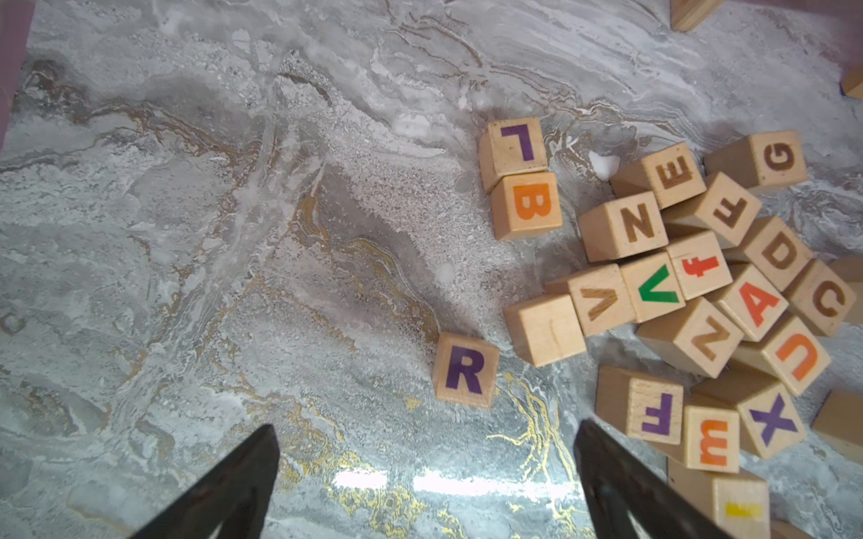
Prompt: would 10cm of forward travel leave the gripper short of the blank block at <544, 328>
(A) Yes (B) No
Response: B

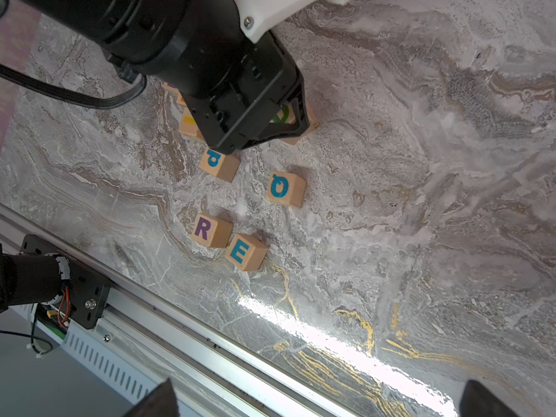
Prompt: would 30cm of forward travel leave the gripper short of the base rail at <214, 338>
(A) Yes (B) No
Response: B

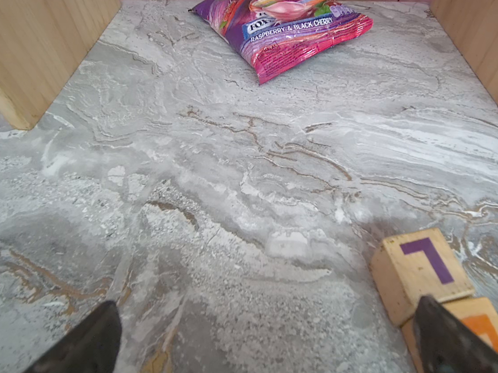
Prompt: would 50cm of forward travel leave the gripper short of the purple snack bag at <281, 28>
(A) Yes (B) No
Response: B

